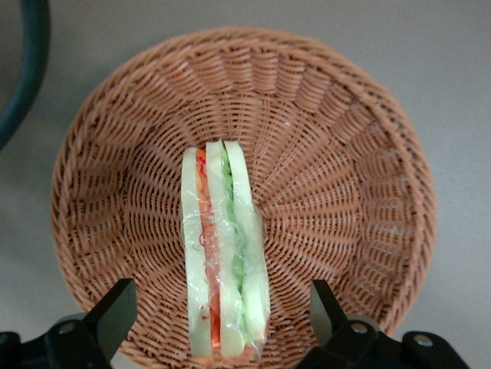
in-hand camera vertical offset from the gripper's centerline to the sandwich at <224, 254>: 0.8 centimeters up
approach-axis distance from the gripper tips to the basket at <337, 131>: 9.4 centimeters
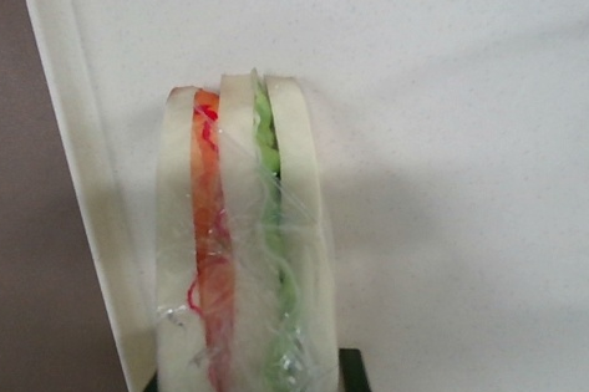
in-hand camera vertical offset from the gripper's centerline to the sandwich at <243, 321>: 3.2 centimeters up
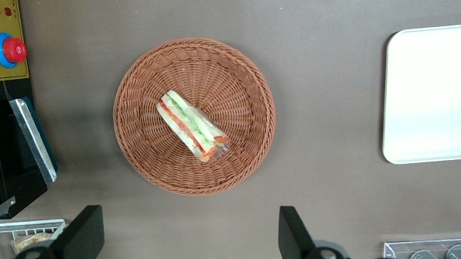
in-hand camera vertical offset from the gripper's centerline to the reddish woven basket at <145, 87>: 3.5 centimeters up
